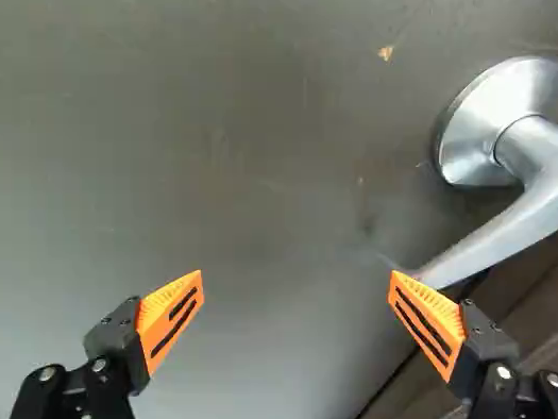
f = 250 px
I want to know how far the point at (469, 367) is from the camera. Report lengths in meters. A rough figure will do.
0.10 m, roughly.
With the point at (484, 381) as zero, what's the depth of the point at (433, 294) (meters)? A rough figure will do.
Close to 0.05 m.
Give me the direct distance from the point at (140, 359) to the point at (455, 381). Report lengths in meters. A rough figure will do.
Roughly 0.15 m.
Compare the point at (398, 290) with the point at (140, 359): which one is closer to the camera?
The point at (140, 359) is the nearer one.
